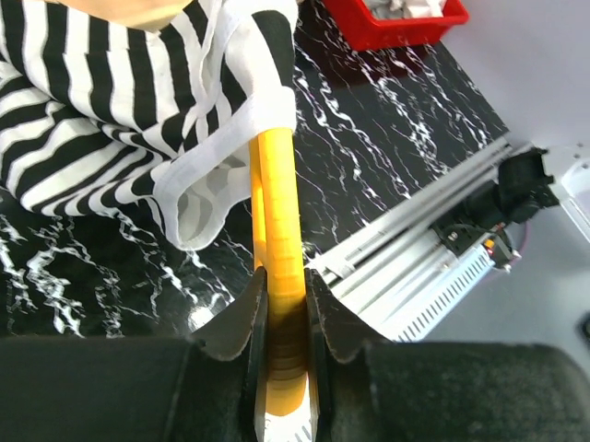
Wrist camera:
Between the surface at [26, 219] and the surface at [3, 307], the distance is 90mm.
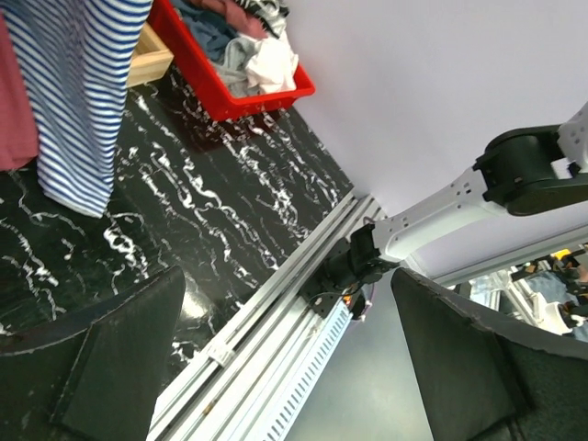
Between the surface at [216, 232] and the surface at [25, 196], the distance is 253mm.
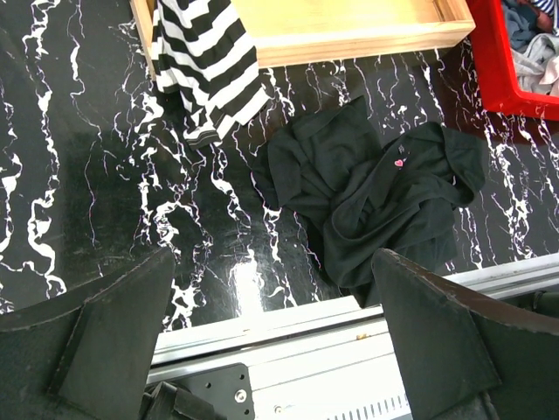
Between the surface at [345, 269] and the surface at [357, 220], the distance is 67mm.
